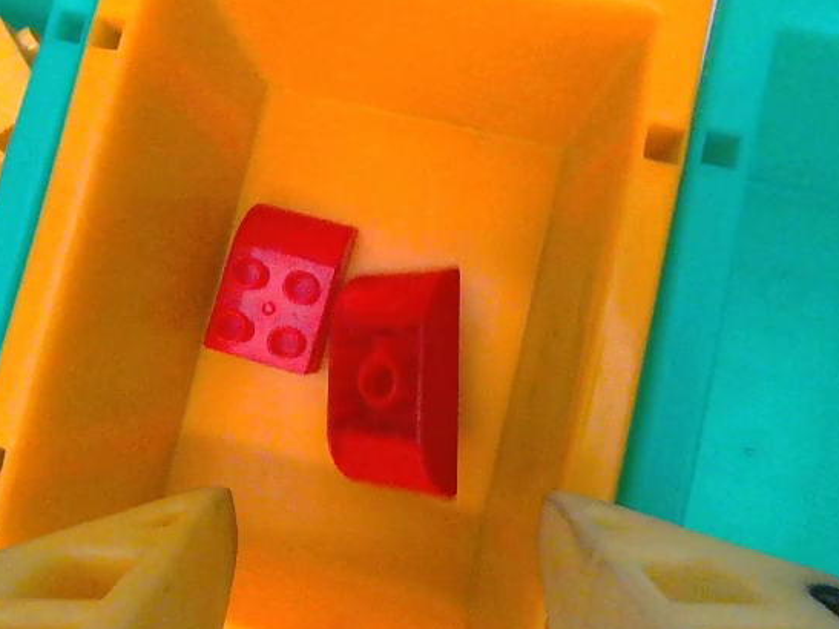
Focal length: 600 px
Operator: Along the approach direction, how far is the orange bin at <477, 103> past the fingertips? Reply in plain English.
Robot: The fingertips would come level with the orange bin at <477, 103> after a forward move of 10.9 centimetres.
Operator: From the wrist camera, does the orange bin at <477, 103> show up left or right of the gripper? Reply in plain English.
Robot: In the photo, the orange bin at <477, 103> is found to the right of the gripper.
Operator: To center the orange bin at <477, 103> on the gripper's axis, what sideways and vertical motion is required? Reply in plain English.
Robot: In gripper coordinates, pointing the fingers straight at the orange bin at <477, 103> calls for a shift of 2.5 centimetres right and 4.6 centimetres up.
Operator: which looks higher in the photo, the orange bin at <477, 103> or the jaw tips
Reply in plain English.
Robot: In the photo, the orange bin at <477, 103> appears higher than the jaw tips.
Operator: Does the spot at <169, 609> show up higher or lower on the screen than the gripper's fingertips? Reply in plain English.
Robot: The spot at <169, 609> is lower in the shot.
